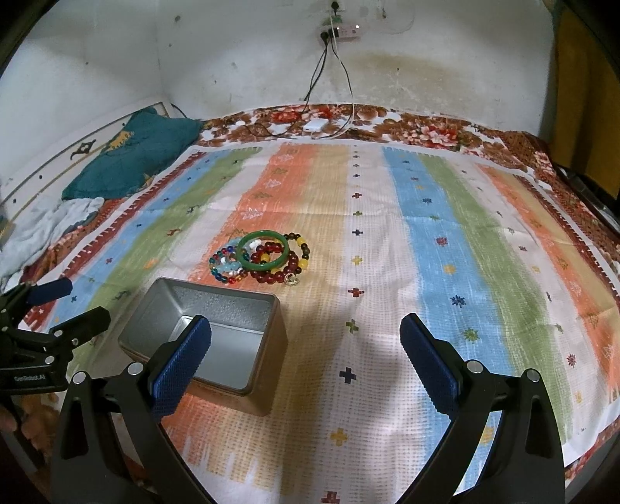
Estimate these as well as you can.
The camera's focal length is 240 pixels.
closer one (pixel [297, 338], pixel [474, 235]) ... pixel [297, 338]
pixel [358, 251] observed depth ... 13.2 inches
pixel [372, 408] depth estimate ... 6.7 inches
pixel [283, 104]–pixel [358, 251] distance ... 37.8 inches
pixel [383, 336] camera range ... 8.9 inches
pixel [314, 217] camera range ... 16.0 inches
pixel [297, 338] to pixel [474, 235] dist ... 13.6 inches
